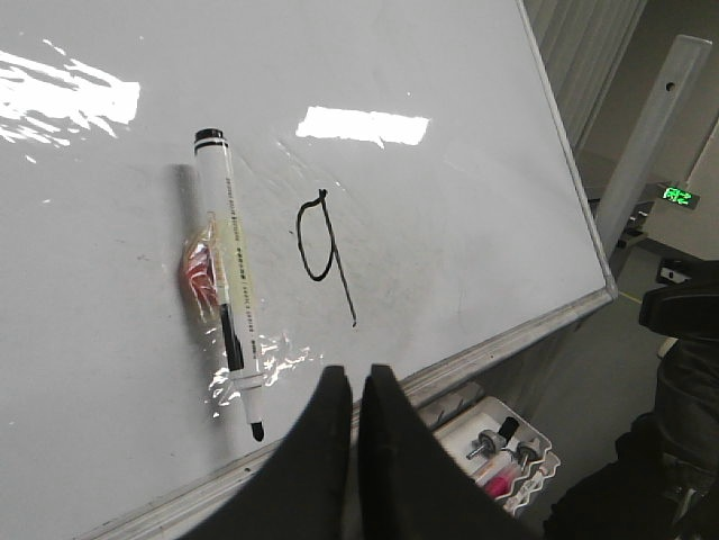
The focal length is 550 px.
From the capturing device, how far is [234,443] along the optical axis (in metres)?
0.250

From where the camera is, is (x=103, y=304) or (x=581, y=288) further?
(x=581, y=288)

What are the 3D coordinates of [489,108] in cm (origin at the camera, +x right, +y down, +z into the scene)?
(12.8, -13.8, 55.1)

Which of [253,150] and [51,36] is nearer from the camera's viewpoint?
[51,36]

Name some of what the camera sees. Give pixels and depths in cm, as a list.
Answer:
- marker (228, 282): 24.2 cm
- white tray (506, 451): 58.7 cm
- grey post (656, 125): 65.8 cm

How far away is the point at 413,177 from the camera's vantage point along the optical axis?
16.50 inches

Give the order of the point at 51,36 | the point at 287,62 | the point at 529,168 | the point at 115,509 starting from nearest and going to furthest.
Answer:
the point at 115,509 < the point at 51,36 < the point at 287,62 < the point at 529,168

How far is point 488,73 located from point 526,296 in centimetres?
23.1

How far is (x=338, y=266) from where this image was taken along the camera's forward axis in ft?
1.087

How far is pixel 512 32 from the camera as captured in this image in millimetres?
652

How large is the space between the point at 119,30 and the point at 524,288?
1.268ft

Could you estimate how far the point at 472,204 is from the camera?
47.7 centimetres

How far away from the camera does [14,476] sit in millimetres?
187

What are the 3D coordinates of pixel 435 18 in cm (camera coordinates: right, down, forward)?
(6.9, -21.0, 51.2)

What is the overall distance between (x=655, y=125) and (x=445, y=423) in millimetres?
424

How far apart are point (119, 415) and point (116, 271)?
5.7 centimetres

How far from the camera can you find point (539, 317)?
51.8cm

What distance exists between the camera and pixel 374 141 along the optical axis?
15.46 inches
